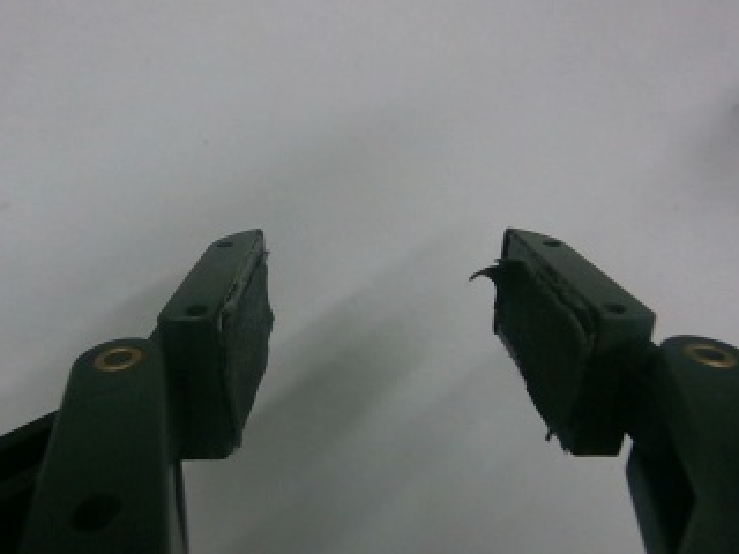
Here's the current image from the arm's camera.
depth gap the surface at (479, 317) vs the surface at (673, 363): 6 centimetres
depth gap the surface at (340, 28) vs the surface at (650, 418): 8 centimetres
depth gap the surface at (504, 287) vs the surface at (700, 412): 4 centimetres
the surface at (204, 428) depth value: 7 centimetres
